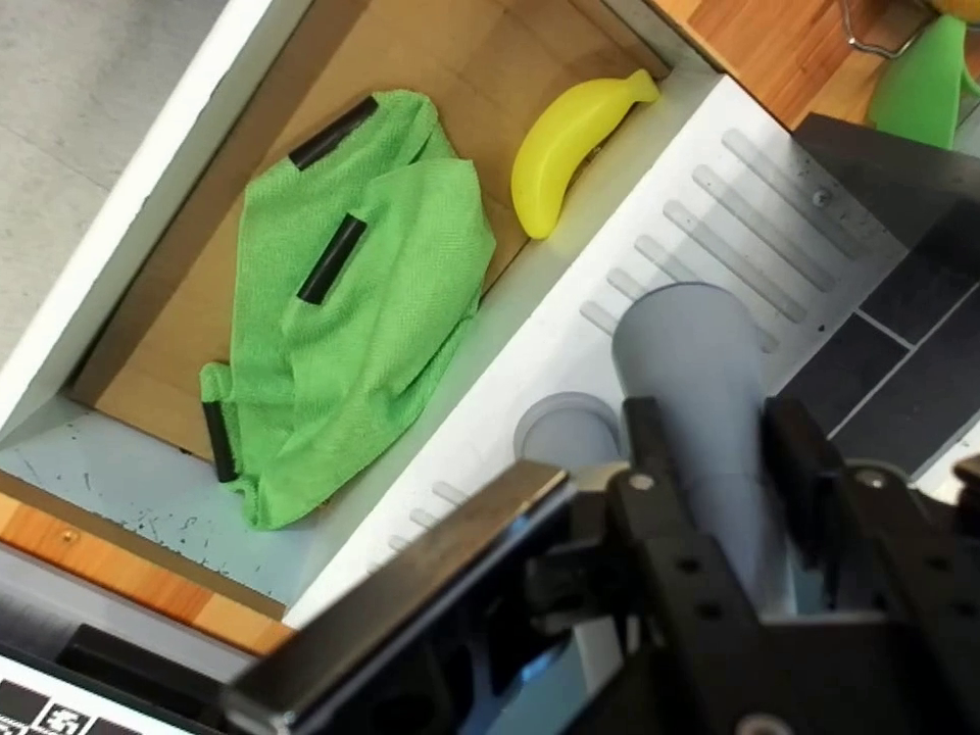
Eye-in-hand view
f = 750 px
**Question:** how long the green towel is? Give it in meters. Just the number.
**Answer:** 0.225

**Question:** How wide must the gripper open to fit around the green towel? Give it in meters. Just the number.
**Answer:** 0.114

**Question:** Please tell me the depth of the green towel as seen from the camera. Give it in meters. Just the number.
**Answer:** 0.371

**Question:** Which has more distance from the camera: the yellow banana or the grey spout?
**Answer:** yellow banana

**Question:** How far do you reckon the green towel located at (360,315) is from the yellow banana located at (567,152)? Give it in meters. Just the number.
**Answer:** 0.130

